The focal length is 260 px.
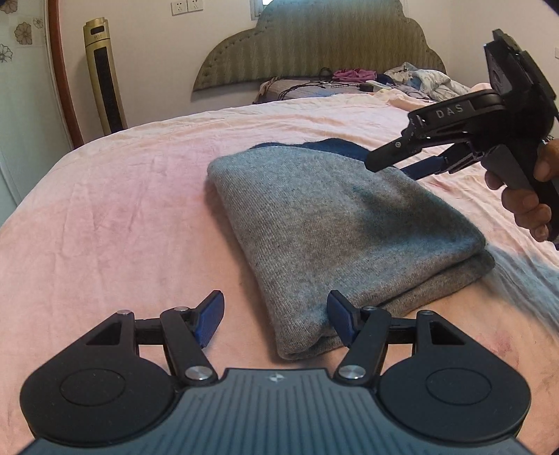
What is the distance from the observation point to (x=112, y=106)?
100.7cm

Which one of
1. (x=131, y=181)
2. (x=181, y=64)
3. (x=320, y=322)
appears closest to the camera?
(x=320, y=322)

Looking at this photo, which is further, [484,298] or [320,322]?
[484,298]

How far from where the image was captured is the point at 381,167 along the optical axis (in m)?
0.183

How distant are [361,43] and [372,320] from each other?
5.830 feet

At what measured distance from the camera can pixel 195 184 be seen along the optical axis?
332 millimetres

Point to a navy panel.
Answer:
(340, 147)

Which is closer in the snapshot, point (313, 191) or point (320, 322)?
point (320, 322)

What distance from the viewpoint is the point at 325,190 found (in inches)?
8.59

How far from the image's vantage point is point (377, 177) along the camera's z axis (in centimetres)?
23.6

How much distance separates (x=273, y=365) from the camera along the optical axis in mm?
147

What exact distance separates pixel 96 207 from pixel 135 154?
184 millimetres

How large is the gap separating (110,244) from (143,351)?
0.487 feet

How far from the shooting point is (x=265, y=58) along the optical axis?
48.58 inches

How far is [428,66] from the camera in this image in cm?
138.0

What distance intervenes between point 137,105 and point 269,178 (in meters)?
1.415

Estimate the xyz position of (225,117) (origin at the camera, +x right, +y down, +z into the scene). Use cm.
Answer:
(-11.7, -28.5, 57.3)

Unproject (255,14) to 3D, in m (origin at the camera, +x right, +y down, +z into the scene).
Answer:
(-0.106, -1.225, 1.056)
